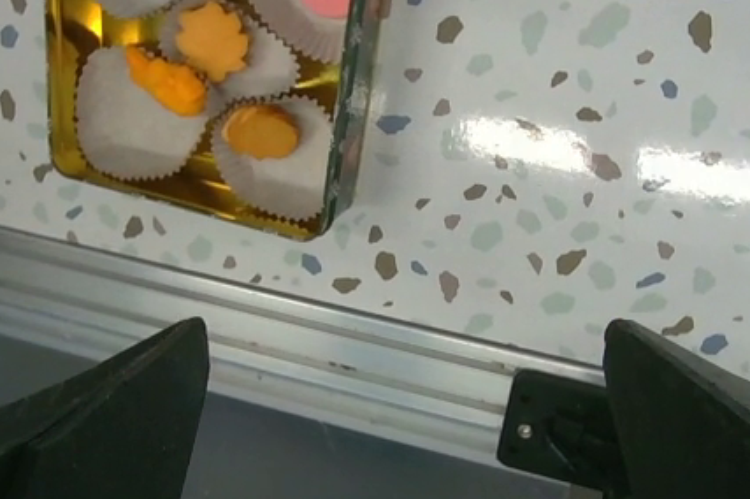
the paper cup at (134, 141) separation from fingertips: 33.8 cm.
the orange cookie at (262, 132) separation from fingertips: 26.3 cm.
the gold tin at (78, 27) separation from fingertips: 33.6 cm.
